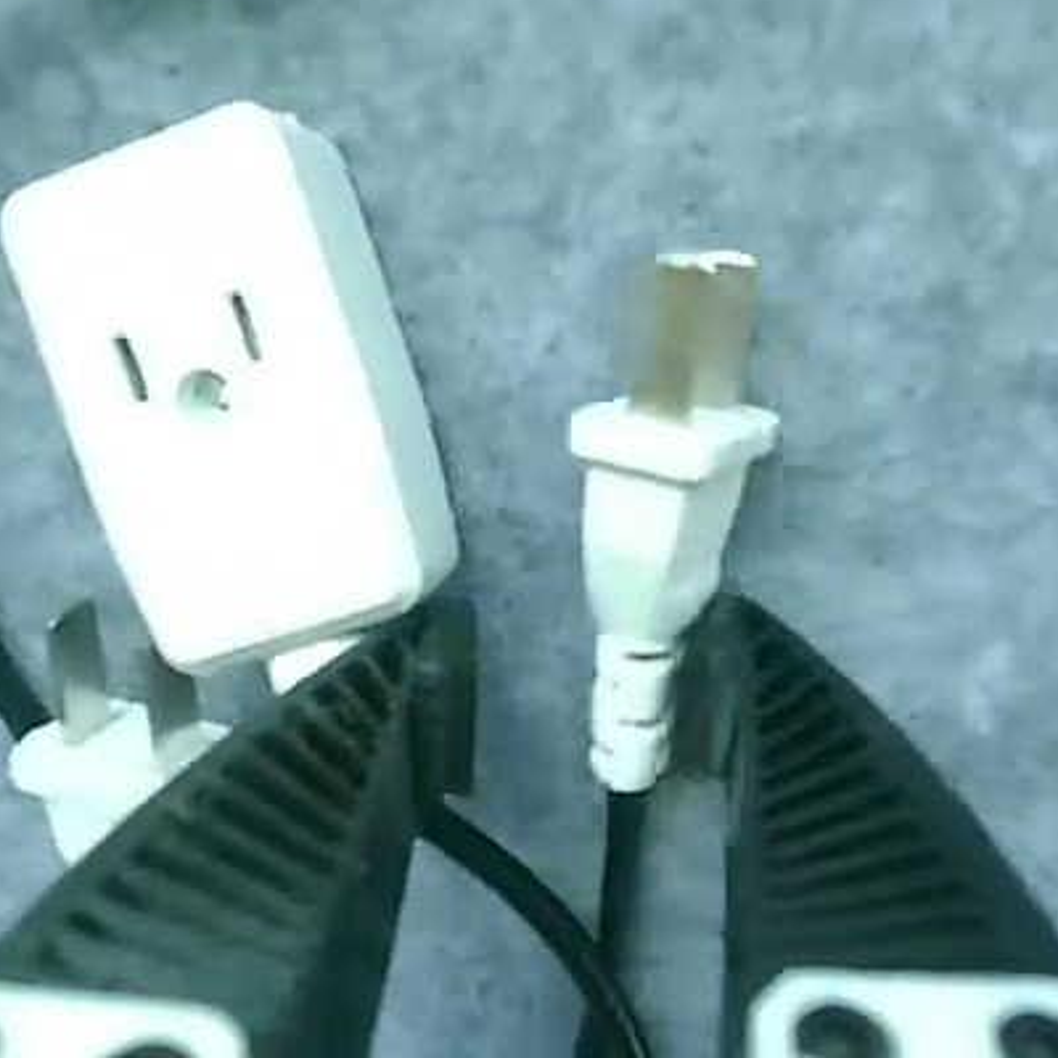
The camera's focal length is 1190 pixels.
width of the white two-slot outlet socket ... 3 cm
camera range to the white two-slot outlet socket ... 11 cm
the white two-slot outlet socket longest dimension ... 5 cm
